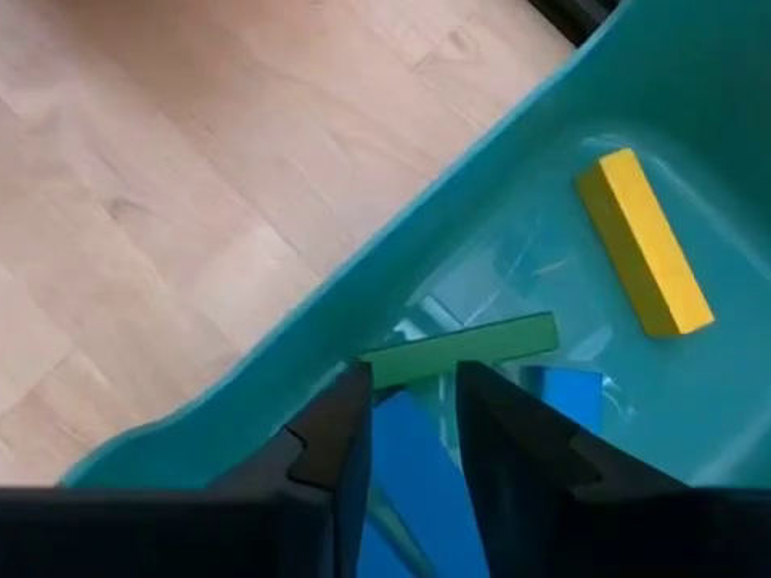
Is less or more of the teal bin located at (x=723, y=85) found on the photo's left half than on its right half? -> Less
In the camera image, which one lacks the other on its left side: the green block located at (x=516, y=337) or the yellow block located at (x=670, y=304)? -> The green block
If a tracker's offset is estimated x minus true x (rightward positive), and it put the estimate on the green block located at (x=516, y=337) when the truth was the yellow block located at (x=670, y=304), is the offset negative or positive? -> Negative
For someone looking through this camera's viewfinder, is the teal bin located at (x=723, y=85) on their left or right? -> Right
When handing tools across in bottom-to-top image order, which of the green block located at (x=516, y=337) or the blue block located at (x=416, y=474) passes over first? -> The blue block
Reading the image from its top edge downward, does the blue block located at (x=416, y=474) come before the yellow block located at (x=670, y=304)? -> No
